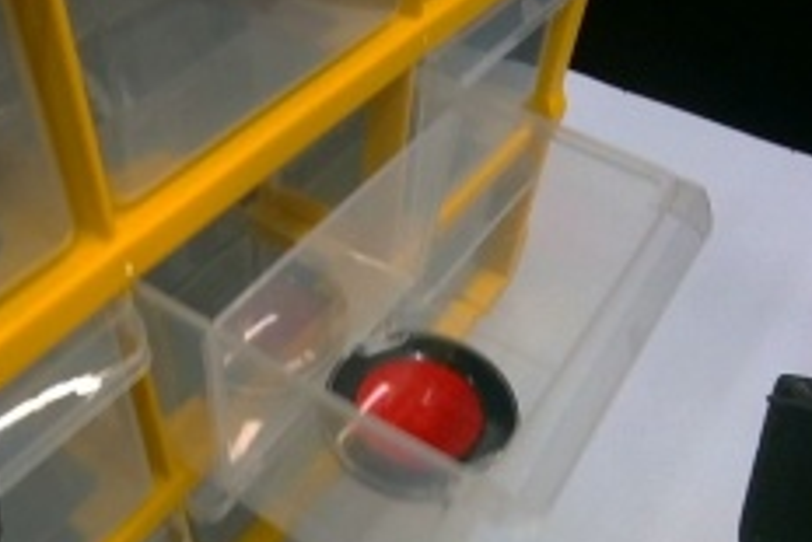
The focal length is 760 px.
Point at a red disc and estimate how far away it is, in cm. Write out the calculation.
Pixel: (418, 396)
Edges: (371, 371), (481, 426)
Span in pixels = √((481 - 371)² + (426 - 371)²) = 123 px
Real span ≈ 3.9 cm
Depth = focal length · real span / span in pixels = 760 · 3.9 / 123 = 24.1 cm
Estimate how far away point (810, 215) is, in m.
0.495
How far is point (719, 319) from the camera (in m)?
0.437
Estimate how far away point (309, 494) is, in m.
0.198
